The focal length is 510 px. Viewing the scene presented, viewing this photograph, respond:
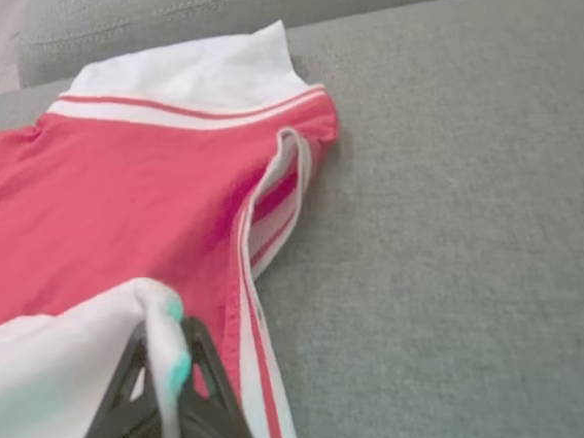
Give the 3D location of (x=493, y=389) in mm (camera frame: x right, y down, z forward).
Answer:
(60, 52, 165)

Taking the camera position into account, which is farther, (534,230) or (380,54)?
(380,54)

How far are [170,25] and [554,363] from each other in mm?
414

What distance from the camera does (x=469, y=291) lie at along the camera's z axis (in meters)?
0.187

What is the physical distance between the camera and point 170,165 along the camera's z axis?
9.25 inches

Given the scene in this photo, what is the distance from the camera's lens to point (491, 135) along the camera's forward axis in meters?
0.236

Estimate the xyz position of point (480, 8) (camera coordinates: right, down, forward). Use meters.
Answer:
(0.094, -0.107, 0.310)

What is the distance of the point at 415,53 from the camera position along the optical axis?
11.31 inches

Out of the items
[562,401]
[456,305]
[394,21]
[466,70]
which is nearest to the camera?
[562,401]

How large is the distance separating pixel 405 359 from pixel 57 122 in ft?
0.702

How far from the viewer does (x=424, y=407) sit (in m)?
0.163

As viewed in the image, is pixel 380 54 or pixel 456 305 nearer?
pixel 456 305

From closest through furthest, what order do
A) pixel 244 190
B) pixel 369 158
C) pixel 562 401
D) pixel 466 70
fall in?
pixel 562 401, pixel 244 190, pixel 369 158, pixel 466 70

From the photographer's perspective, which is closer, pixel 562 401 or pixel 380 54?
pixel 562 401

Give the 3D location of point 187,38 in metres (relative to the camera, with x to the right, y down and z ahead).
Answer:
(-0.094, -0.161, 0.473)

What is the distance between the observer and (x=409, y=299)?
0.615ft

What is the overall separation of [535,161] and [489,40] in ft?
0.291

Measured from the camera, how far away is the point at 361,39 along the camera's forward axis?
0.305 meters

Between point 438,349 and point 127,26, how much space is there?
0.418 m

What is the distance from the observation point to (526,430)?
0.157 meters

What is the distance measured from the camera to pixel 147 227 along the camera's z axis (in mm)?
208

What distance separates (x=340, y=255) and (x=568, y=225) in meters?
0.076

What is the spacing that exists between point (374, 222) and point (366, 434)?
83 millimetres
